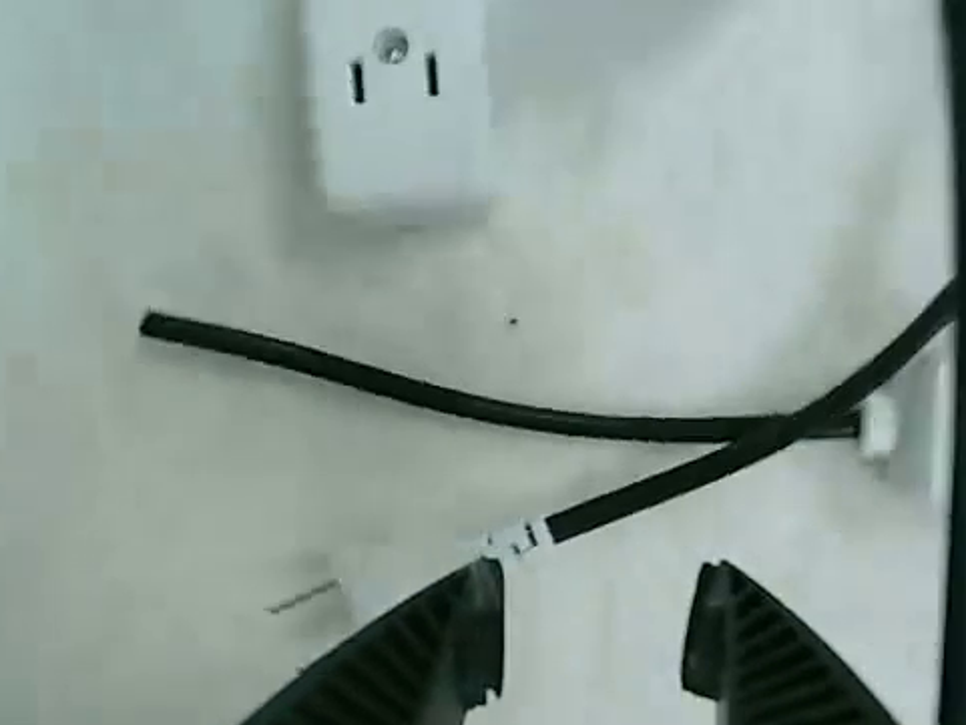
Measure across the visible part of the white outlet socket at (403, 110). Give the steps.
Real size ≈ 2.9 cm
Endpoints: (310, 110), (489, 110)
Size in the image = 489 - 310 = 179 px
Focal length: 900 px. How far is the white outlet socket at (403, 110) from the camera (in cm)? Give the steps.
Distance = focal length * real size / size in the image = 900 * 2.9 / 179 = 14.6 cm
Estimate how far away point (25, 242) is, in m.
0.17
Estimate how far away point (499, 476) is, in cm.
17.1
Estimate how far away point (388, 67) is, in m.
0.15
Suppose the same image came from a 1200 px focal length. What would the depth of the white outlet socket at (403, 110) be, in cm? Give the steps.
Distance = focal length * real size / size in the image = 1200 * 2.9 / 179 = 19.4 cm
